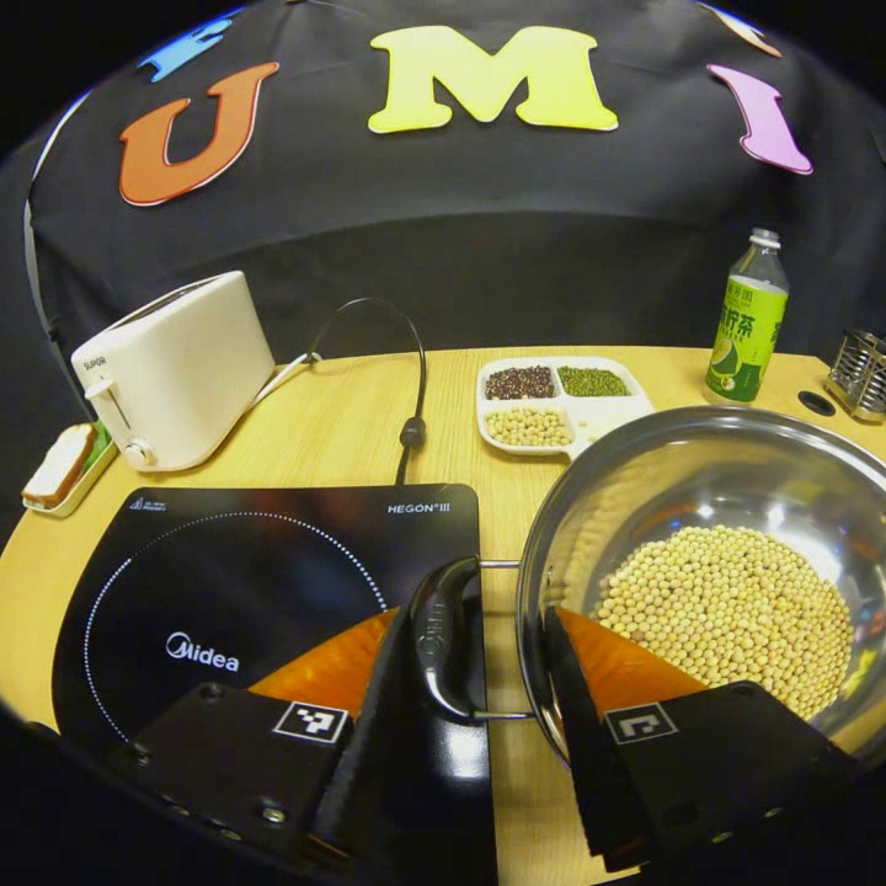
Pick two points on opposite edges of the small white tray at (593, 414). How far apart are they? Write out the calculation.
Actual size: about 14.5 cm
Opposite edges: (476, 407), (652, 407)
Apparent size = 652 - 476 = 176 px
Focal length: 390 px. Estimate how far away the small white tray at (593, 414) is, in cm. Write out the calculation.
Depth = focal length * actual size / apparent size = 390 * 14.5 / 176 = 32.1 cm
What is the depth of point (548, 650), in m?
0.11
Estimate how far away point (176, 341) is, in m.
0.24
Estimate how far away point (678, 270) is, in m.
0.47
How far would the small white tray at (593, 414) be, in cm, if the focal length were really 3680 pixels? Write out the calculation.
Depth = focal length * actual size / apparent size = 3680 * 14.5 / 176 = 303.2 cm
